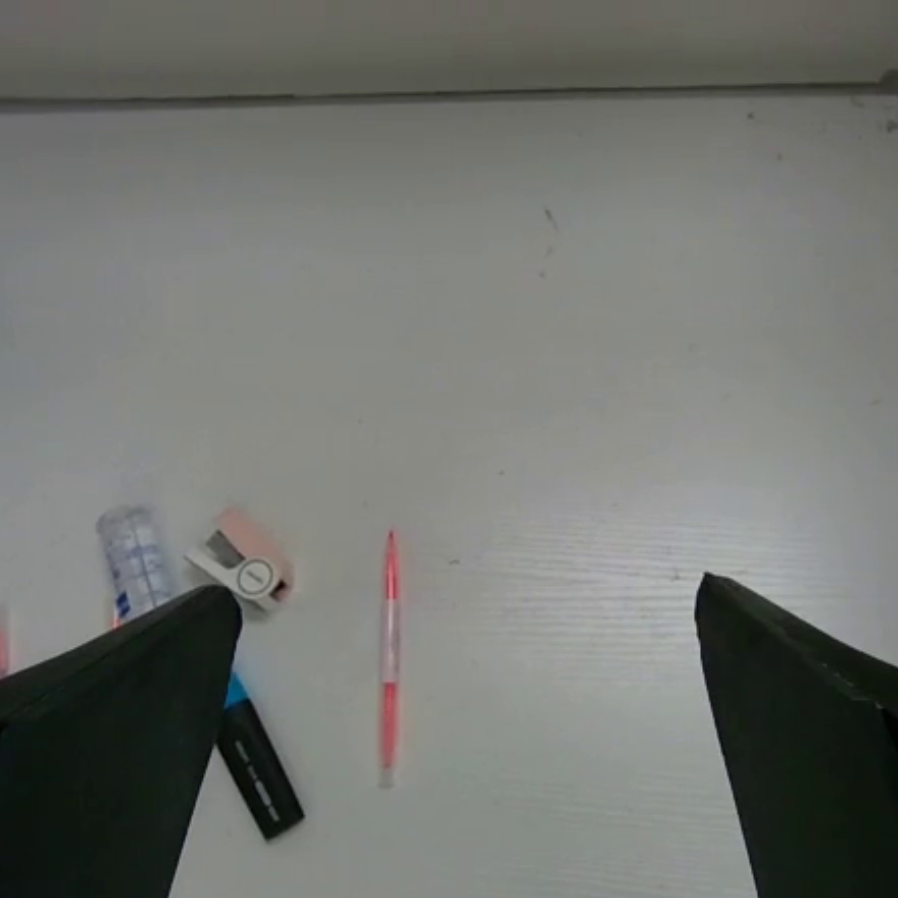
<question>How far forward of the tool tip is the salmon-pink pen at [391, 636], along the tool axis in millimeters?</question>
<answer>156 millimetres.</answer>
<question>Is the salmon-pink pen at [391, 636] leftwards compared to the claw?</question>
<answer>Yes.</answer>
